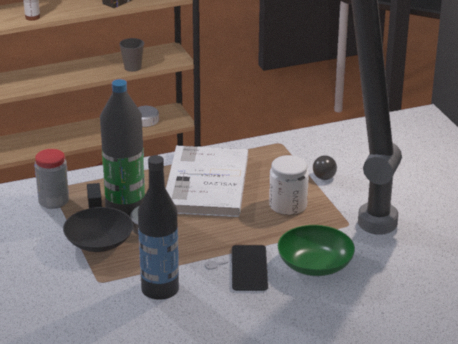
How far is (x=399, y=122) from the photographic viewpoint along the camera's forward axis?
9.774 feet

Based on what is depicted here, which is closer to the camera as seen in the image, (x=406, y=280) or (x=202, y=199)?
(x=406, y=280)

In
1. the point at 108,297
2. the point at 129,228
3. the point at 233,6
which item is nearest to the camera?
the point at 108,297

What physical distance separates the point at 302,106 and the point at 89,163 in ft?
2.776

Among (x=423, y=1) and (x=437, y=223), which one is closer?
(x=437, y=223)

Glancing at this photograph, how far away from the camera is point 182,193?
266.1cm

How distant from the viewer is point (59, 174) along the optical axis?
2608 mm

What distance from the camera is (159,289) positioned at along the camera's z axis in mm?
2369

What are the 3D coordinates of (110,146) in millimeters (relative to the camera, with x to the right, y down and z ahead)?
(-248, -53, 2526)

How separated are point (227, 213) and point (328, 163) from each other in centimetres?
26.9

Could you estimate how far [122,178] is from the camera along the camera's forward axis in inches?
100.88

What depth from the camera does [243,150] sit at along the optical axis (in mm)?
2820

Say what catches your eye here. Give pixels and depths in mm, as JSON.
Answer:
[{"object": "jar", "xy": [51, 178], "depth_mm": 2604}]

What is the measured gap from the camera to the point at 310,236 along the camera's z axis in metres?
2.530

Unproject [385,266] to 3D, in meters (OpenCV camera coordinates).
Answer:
(0.320, 0.194, 2.476)

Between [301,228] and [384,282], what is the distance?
212 millimetres

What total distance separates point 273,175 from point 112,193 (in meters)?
0.346

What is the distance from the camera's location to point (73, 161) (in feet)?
13.480
